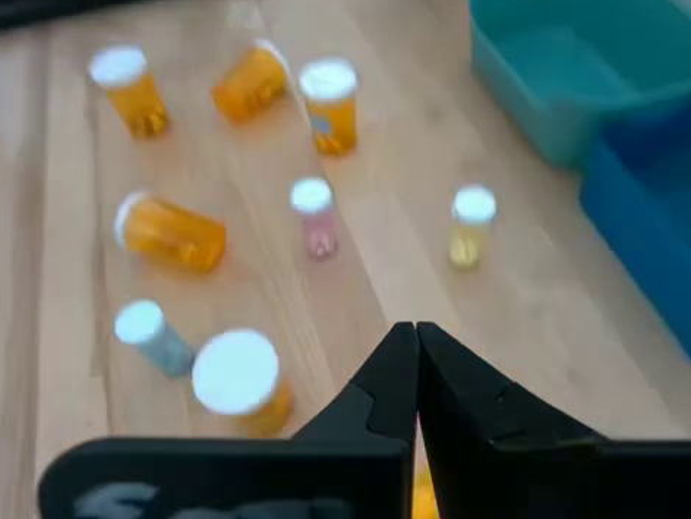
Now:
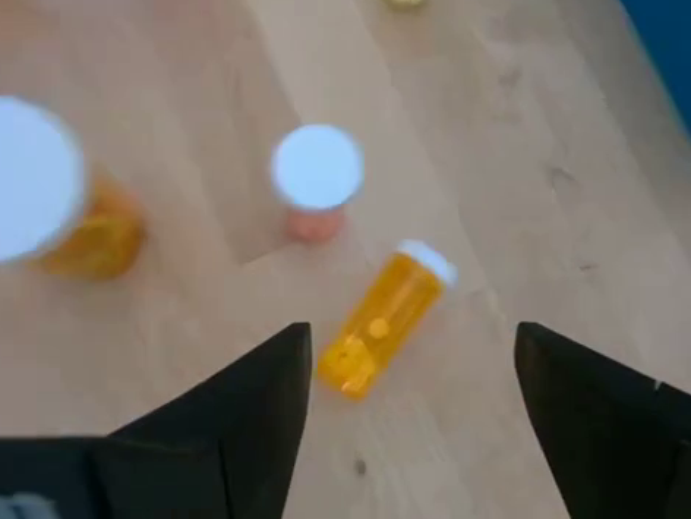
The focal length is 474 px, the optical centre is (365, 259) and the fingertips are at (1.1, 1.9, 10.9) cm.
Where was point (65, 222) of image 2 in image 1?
[263, 395]
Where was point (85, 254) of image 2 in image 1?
[262, 417]
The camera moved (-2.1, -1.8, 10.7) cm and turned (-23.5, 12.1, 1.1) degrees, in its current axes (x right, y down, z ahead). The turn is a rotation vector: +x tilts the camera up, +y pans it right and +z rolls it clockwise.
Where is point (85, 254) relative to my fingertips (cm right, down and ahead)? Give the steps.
Same point in image 1: (262, 417)
Lens distortion: small
With the camera's turn undone = (262, 417) rotated by (23.5, -12.1, -1.1) degrees = (159, 223)
Shift in x = 159 − 85 = 74 px
Pixels from centre = 159 − 365 = -206 px
Depth = (focal length × move right − pixels from centre × move ahead) ÷ shift = (474 × (-2.1) − (-206) × 10.7) ÷ 74 = (-995.4 − (-2204.2)) ÷ 74 = 1208.8 ÷ 74 = 16.3 cm
Right of the camera = (x − centre x) × depth ÷ focal length = (85 − 365) × 16.3 ÷ 474 = -9.6 cm
Down from the camera = (y − centre y) × depth ÷ focal length = (254 − 259) × 16.3 ÷ 474 = -0.2 cm
From the fingertips = (right, down, depth) − fingertips = (-9.6, -0.2, 16.3) − (1.1, 1.9, 10.9) = (-10.7, -2.1, 5.4) cm
Between the fingers? no
